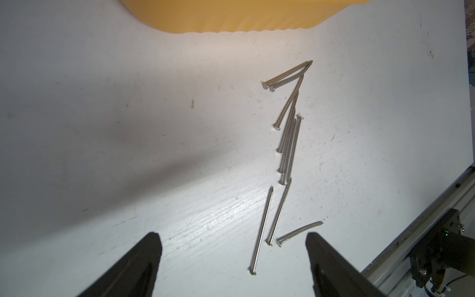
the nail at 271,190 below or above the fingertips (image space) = above
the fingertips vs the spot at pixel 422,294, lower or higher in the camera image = higher
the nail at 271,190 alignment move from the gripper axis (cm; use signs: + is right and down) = [4.0, 3.8]
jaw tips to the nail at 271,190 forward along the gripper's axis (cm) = 8.2
